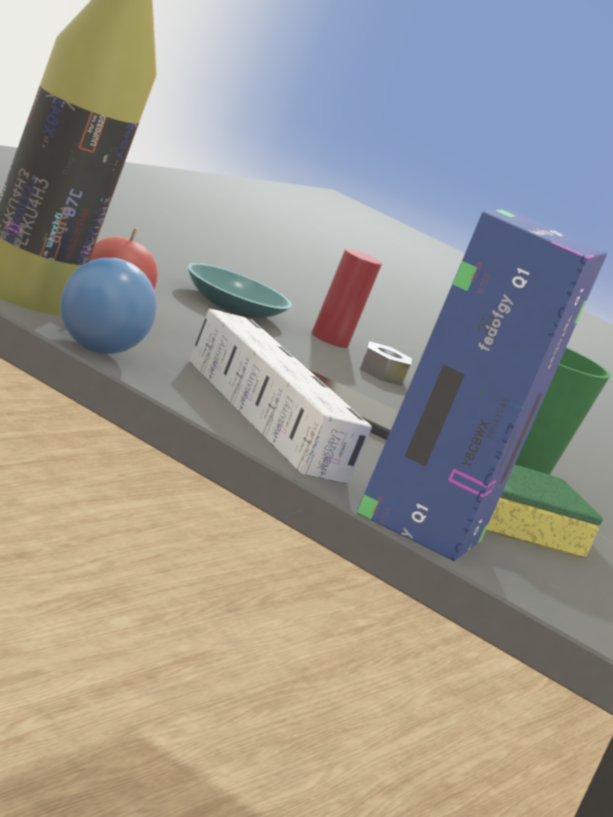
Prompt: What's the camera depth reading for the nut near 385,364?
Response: 1.54 meters.

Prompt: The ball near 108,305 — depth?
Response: 1.25 meters.

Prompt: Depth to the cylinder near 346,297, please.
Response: 1.59 meters.

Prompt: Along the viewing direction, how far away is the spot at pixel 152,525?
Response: 3.88 meters.

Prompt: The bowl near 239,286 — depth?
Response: 1.63 meters.

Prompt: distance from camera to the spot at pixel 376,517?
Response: 1.17 meters.

